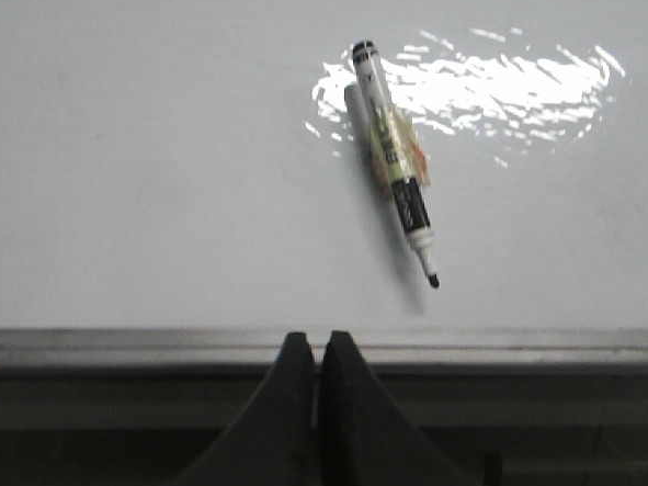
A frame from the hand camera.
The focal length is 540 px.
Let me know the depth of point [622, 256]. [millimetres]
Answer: approx. 308 millimetres
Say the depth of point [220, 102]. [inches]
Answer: approx. 12.1 inches
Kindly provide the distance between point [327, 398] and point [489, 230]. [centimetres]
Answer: approx. 22.8 centimetres
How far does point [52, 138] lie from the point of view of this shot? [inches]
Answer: approx. 11.6 inches
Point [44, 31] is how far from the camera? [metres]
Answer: approx. 0.309 metres
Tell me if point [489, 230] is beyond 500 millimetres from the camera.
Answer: no
